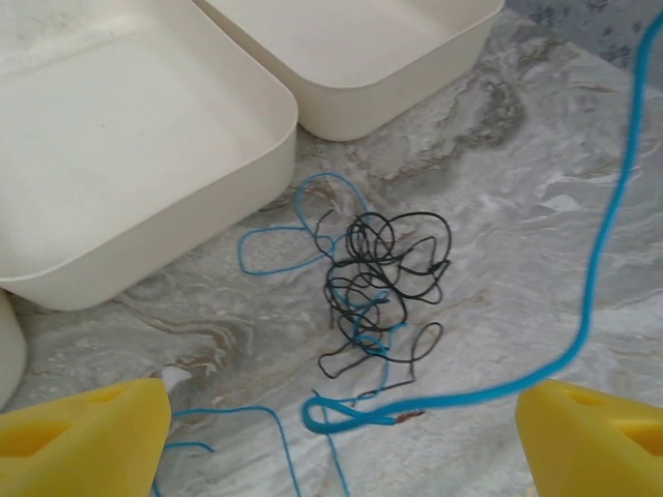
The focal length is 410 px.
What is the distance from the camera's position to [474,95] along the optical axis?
447mm

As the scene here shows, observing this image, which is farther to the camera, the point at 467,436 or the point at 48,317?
the point at 48,317

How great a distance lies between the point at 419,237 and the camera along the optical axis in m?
0.352

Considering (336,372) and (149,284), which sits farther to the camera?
(149,284)

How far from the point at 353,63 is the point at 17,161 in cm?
35.5

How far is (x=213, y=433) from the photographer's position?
270mm

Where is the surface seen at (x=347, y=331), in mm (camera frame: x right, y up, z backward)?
(8, -63, -308)

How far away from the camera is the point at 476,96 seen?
0.446 metres

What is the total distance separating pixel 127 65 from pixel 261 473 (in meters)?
0.441

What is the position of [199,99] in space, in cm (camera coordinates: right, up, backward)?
(-14.5, 15.8, -42.7)

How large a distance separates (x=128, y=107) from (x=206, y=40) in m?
0.106

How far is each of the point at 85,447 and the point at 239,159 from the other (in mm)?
346

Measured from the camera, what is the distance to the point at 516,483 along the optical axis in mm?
259

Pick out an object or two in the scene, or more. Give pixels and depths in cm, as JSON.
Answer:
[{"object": "white trays", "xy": [206, 229], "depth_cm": 31.9}]

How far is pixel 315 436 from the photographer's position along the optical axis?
0.888ft

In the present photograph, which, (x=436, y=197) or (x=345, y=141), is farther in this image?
(x=345, y=141)

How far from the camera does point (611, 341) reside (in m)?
0.308

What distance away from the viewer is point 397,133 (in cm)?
41.4
